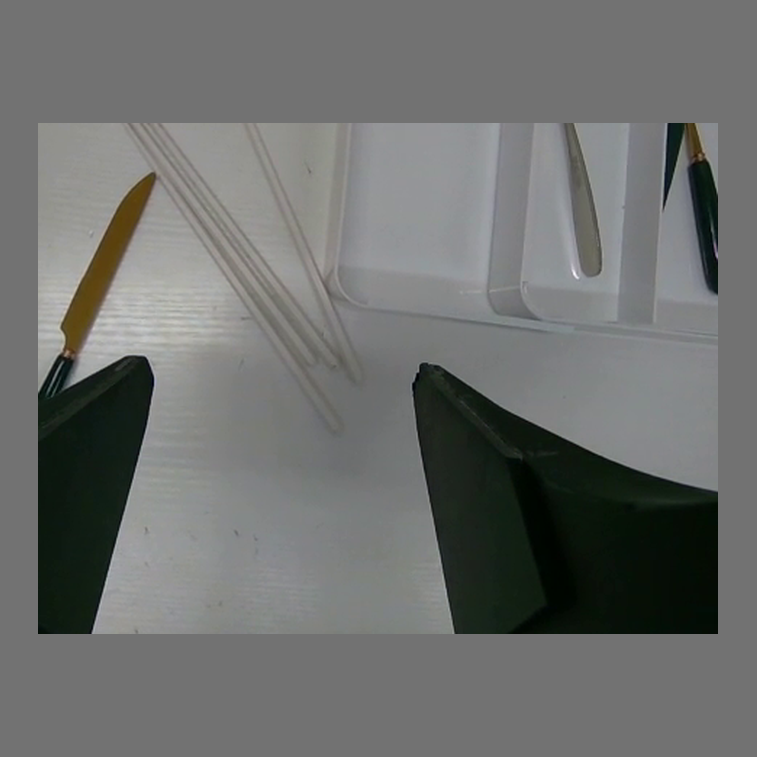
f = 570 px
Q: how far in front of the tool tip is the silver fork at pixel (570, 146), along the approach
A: That'd be 21.6 cm.
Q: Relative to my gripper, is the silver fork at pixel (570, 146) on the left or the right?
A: Confirmed: right.
